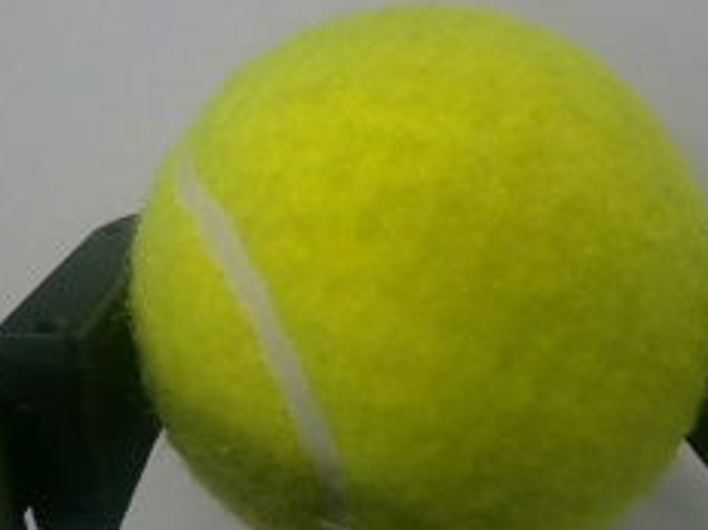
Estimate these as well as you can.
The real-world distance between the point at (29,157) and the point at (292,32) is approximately 9.6 centimeters.
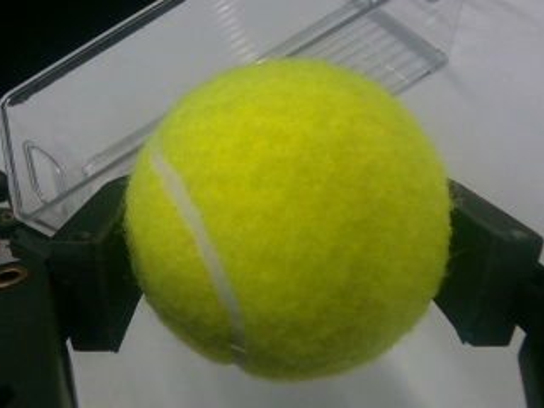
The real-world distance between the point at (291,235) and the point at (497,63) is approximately 24.5 centimeters.
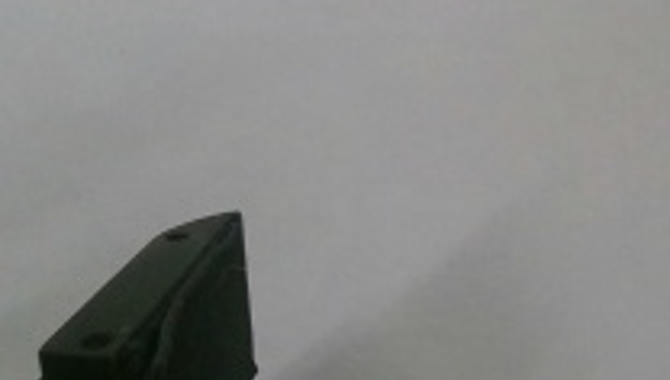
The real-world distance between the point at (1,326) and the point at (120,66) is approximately 6.5 centimeters.
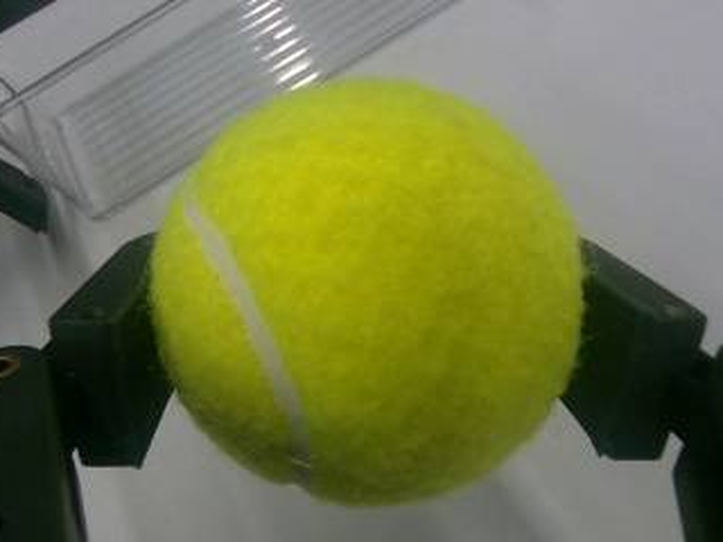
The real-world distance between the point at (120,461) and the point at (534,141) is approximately 19.5 centimeters.
